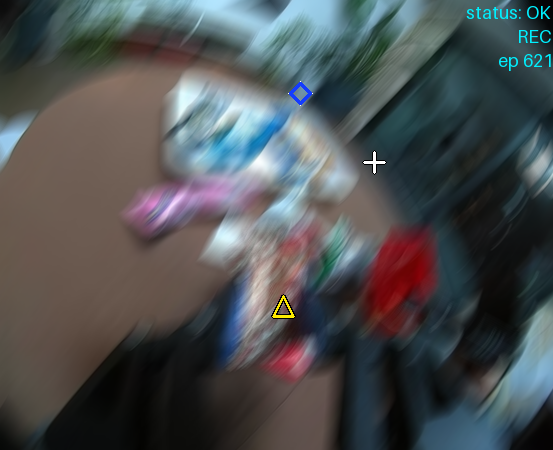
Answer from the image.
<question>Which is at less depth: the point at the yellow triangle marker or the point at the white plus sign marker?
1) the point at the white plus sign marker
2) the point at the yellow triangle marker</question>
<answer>2)</answer>
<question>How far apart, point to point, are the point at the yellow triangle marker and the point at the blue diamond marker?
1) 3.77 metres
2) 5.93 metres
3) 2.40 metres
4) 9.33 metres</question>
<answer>3)</answer>
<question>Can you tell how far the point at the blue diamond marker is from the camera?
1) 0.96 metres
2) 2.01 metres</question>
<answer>2)</answer>
